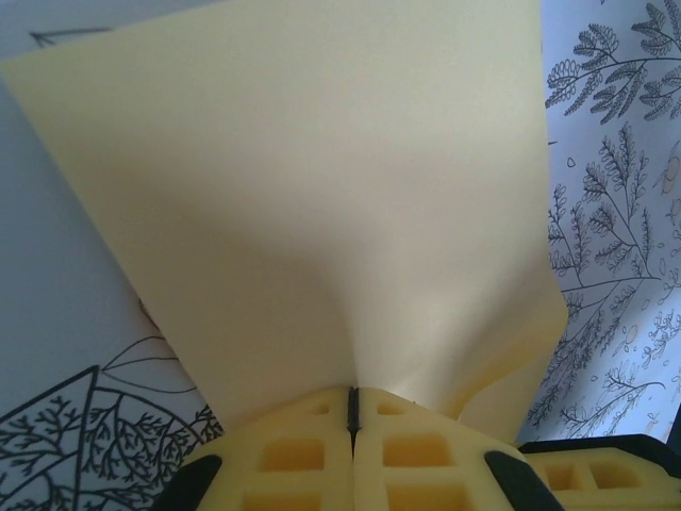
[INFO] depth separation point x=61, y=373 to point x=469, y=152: 33 millimetres
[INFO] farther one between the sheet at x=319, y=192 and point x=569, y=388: point x=569, y=388
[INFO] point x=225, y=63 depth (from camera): 61 millimetres
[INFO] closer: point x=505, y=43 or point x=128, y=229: point x=128, y=229
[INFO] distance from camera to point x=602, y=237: 139 millimetres
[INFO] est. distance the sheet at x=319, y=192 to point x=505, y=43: 55 millimetres
